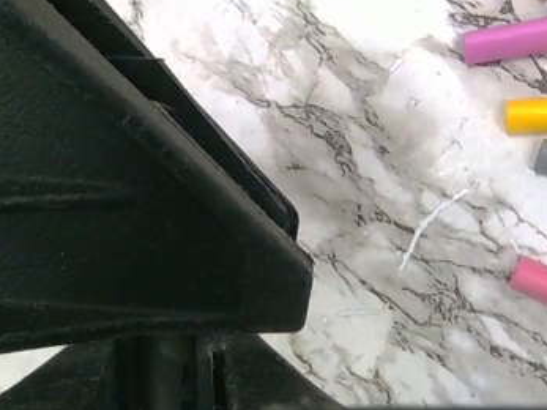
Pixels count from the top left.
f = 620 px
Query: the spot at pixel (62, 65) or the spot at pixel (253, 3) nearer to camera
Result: The spot at pixel (62, 65)
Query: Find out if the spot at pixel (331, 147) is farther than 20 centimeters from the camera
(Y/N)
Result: Y
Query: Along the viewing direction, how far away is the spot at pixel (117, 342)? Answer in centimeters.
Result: Approx. 10 centimeters
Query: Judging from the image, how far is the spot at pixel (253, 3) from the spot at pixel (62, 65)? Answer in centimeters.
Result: Approx. 21 centimeters
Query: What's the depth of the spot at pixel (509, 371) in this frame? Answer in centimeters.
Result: Approx. 23 centimeters
